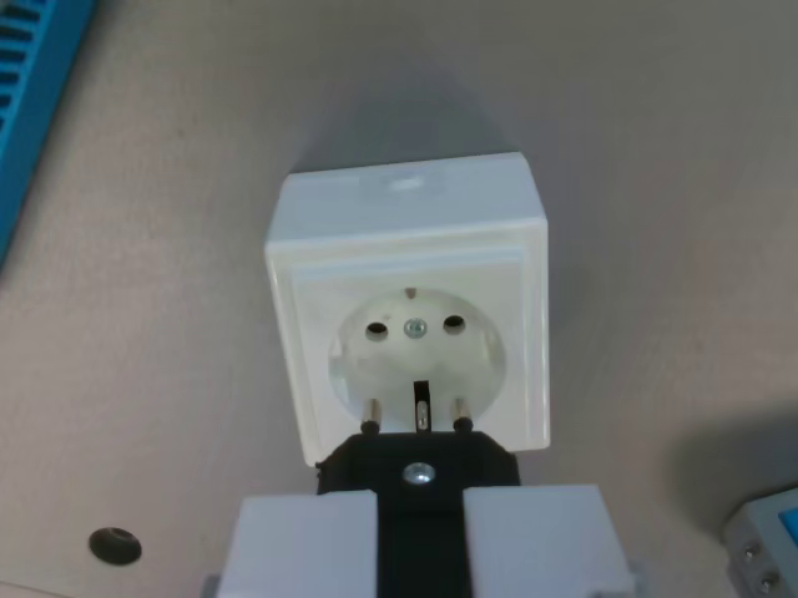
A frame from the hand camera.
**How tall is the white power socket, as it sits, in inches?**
approximately 2.0 inches

